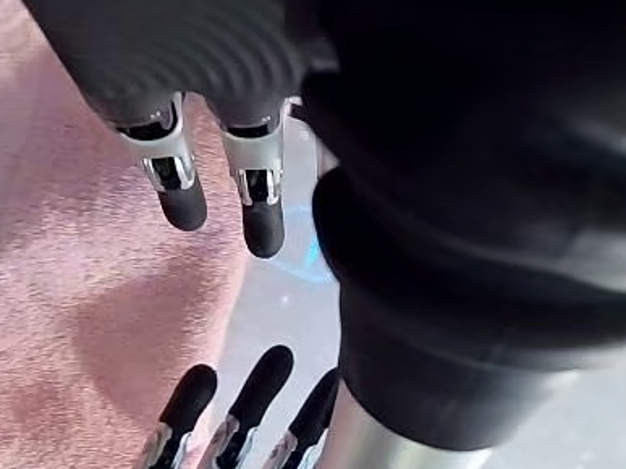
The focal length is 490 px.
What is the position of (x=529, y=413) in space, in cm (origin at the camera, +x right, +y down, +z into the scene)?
(3.6, 2.9, 7.6)

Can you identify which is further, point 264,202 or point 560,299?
point 264,202

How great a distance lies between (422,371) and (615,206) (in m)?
0.03

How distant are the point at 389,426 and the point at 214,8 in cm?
7.1

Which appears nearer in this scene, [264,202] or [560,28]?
[560,28]

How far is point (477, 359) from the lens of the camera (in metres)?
0.07

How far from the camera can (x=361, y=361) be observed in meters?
0.08

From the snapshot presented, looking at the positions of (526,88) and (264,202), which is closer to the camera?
(526,88)

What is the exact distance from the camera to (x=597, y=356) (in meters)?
0.06

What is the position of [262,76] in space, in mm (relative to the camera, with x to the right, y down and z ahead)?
(-9, -27, 90)

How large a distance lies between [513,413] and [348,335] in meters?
0.03

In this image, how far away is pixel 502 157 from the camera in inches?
2.07

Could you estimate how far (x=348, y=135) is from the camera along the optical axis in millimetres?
63

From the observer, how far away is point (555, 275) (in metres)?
0.06

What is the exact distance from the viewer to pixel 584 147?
5.1 centimetres

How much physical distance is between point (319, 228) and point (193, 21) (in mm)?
36

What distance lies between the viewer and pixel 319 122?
0.224 feet

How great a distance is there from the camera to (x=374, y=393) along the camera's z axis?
0.264 feet

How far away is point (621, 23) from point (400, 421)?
6.2 cm

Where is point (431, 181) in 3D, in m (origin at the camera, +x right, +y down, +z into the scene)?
(0.013, -0.006, 0.055)
